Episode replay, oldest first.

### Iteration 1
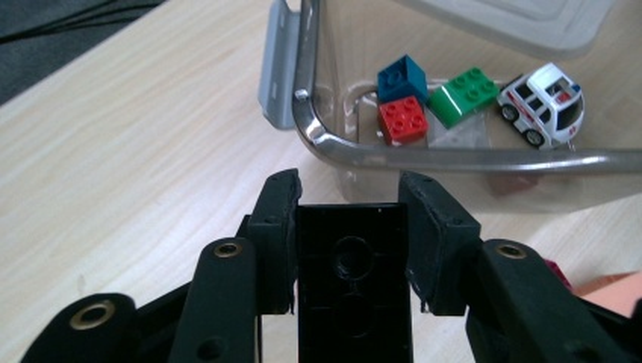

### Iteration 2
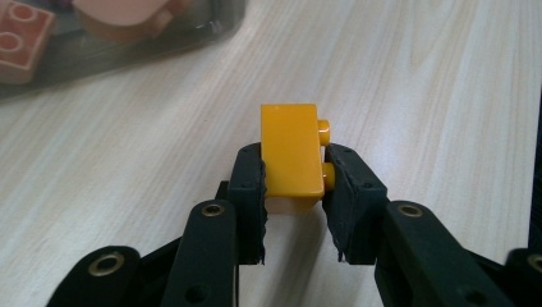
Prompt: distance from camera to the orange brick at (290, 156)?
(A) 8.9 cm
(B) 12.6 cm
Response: A

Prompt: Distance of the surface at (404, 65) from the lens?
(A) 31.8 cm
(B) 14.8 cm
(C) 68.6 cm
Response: B

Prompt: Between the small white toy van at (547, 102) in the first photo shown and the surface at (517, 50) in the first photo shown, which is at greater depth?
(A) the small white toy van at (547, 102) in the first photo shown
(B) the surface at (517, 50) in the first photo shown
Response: B

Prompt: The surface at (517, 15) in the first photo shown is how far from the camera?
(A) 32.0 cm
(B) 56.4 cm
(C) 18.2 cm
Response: A

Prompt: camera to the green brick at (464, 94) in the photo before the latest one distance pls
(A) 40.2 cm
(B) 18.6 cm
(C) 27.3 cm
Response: C

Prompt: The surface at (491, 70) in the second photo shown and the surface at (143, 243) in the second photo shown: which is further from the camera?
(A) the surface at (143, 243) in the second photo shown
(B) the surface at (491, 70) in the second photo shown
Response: B

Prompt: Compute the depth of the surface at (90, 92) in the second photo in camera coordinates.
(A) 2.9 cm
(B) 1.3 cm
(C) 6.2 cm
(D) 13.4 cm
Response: D

